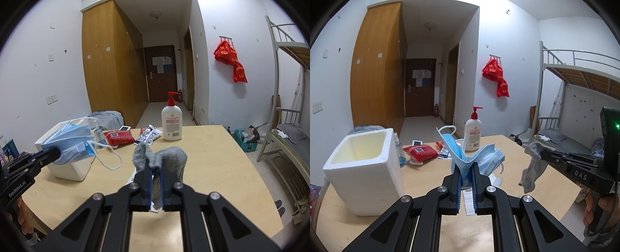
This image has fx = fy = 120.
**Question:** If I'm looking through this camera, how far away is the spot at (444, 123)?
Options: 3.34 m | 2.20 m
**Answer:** 3.34 m

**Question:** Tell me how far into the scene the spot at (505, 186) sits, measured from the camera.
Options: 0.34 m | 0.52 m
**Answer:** 0.34 m

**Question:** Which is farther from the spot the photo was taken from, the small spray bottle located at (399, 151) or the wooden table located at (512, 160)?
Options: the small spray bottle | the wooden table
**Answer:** the wooden table

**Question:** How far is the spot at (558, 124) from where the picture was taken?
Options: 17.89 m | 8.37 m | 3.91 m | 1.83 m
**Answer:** 1.83 m

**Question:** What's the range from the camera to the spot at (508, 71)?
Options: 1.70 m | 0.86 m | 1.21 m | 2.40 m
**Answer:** 1.70 m

